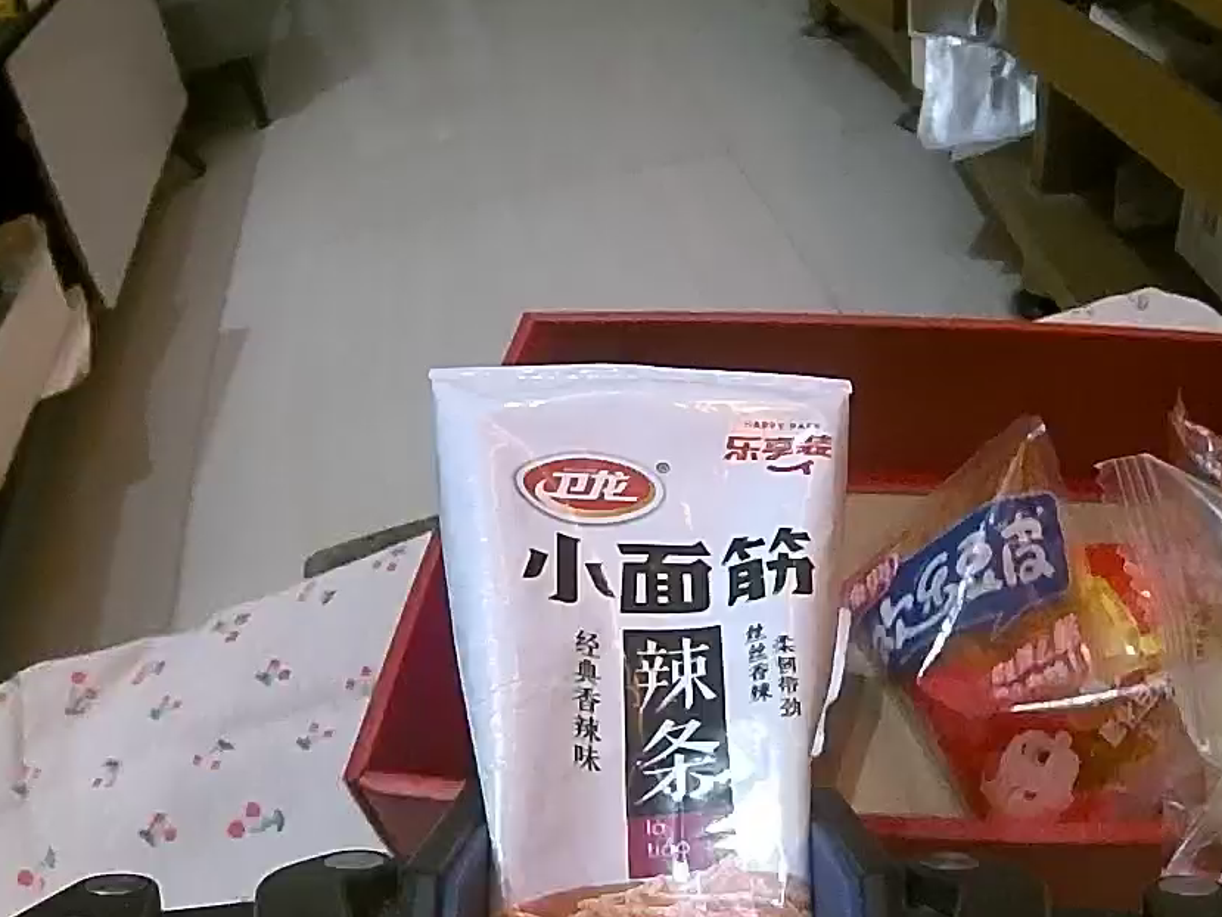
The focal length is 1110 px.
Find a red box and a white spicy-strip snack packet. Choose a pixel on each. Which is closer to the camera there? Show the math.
Red box: at (932, 385), depth ~ 35.8 cm
White spicy-strip snack packet: at (637, 531), depth ~ 16.0 cm
Comparison: 16.0 < 35.8
Answer: white spicy-strip snack packet
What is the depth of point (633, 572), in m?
0.157
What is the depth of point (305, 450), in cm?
91.0
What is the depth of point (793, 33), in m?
1.490
